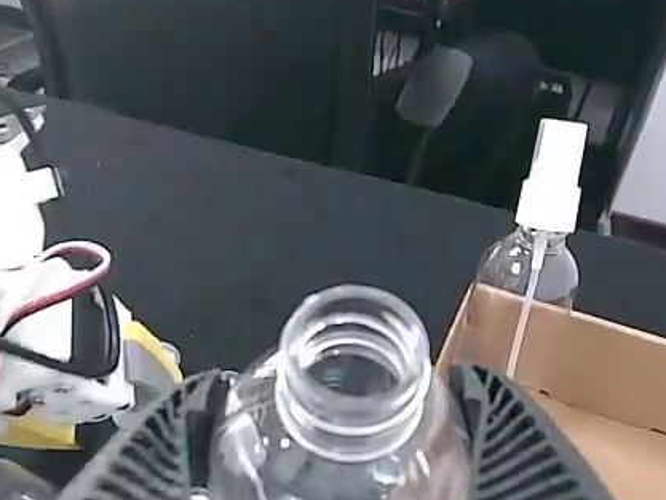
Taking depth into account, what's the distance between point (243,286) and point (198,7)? About 388mm
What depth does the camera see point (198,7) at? About 671mm
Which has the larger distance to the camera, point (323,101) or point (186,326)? Point (323,101)
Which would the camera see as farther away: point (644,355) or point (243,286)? Point (243,286)
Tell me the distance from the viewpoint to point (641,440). About 323mm
